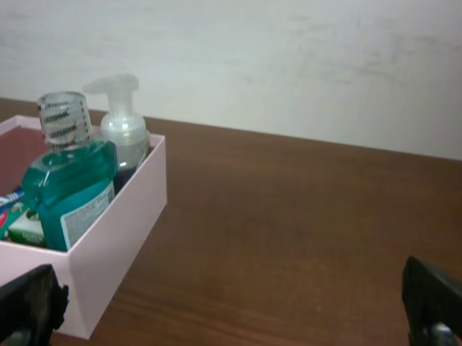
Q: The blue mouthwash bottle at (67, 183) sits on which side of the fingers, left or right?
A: Left
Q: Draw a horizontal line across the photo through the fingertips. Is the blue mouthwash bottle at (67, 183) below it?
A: No
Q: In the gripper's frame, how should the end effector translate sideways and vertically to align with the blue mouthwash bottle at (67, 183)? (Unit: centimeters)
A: 10.7 centimeters left, 4.0 centimeters down
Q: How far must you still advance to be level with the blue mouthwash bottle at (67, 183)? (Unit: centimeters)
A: 13.4 centimeters
